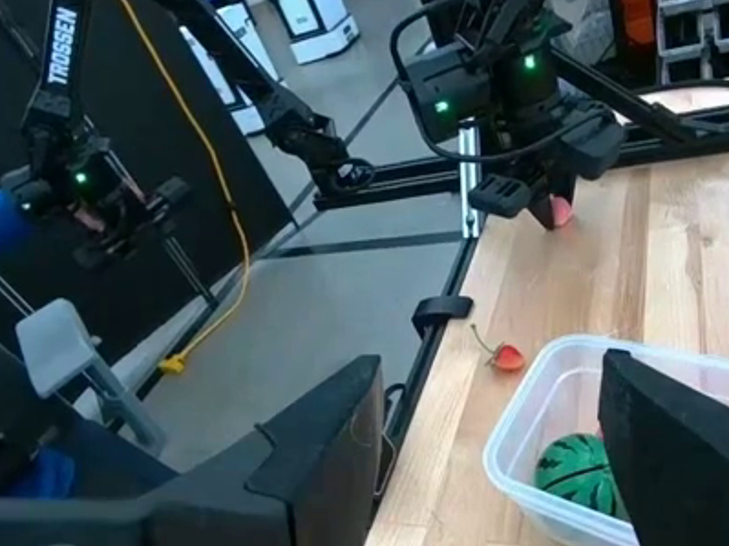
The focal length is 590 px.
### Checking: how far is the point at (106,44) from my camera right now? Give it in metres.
2.181 m.

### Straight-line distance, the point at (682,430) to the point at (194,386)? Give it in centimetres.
214.6 cm.

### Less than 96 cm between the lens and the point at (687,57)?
No.

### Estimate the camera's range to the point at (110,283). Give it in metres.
2.270 m.

